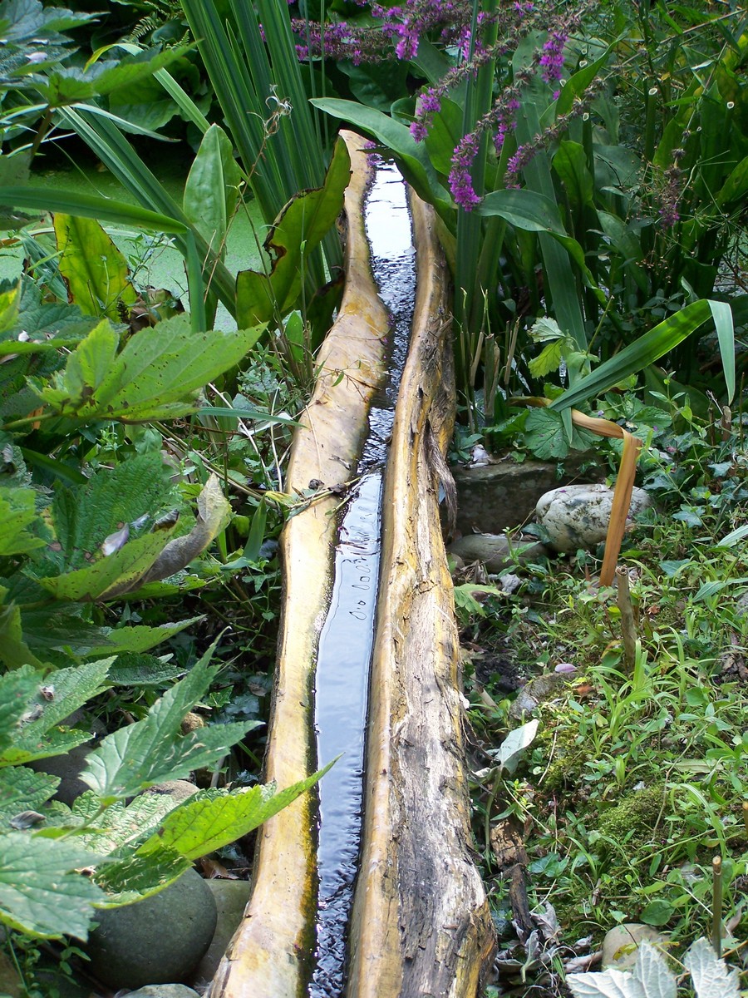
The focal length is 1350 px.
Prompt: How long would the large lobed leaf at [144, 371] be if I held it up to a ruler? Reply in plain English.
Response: In real life, the large lobed leaf at [144, 371] is about 0.8 feet long.

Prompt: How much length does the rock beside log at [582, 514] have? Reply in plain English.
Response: In real life, the rock beside log at [582, 514] is about 0.6 feet long.

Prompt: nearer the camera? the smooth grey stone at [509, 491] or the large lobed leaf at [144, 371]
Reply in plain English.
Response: From the camera's viewpoint, the closer of the smooth grey stone at [509, 491] and the large lobed leaf at [144, 371] is the large lobed leaf.

